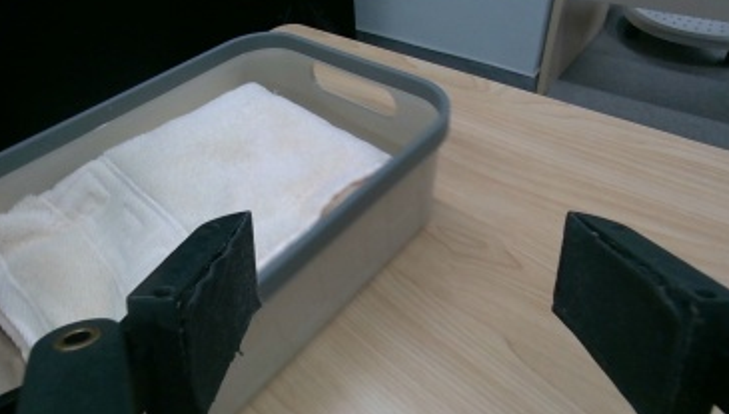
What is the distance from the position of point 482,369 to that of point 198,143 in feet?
0.708

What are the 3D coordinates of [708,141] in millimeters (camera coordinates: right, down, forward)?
(935, -179, 1163)

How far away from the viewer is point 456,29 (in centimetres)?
138.0

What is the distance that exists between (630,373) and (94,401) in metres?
0.082

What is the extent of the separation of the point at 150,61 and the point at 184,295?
97.9cm

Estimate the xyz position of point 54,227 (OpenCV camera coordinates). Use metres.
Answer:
(-0.182, 0.012, 0.255)

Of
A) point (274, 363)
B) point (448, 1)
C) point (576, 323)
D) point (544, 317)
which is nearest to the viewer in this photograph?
point (576, 323)

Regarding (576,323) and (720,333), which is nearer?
(720,333)

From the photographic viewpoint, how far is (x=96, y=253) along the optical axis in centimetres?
24.1

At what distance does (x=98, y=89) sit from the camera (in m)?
0.844

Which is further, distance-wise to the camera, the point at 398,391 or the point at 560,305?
the point at 398,391

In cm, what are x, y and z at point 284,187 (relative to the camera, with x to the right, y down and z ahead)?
(-4.8, -1.2, 26.1)

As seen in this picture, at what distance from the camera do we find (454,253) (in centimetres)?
28.1

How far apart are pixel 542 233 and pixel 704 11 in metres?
1.126

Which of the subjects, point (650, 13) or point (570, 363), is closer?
point (570, 363)

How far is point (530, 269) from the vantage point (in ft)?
0.875

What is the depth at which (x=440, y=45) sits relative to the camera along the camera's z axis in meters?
1.444

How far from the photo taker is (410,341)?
241 millimetres

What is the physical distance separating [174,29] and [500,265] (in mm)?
897

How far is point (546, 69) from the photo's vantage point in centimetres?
132.7

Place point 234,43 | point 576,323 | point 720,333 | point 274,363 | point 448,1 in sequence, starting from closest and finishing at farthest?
point 720,333, point 576,323, point 274,363, point 234,43, point 448,1

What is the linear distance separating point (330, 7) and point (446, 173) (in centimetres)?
104.0

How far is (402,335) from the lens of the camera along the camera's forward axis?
244mm
